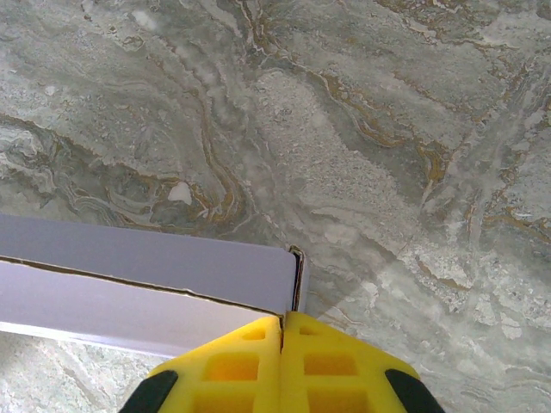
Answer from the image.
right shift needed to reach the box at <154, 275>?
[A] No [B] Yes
A
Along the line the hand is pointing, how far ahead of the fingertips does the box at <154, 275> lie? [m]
0.007 metres.
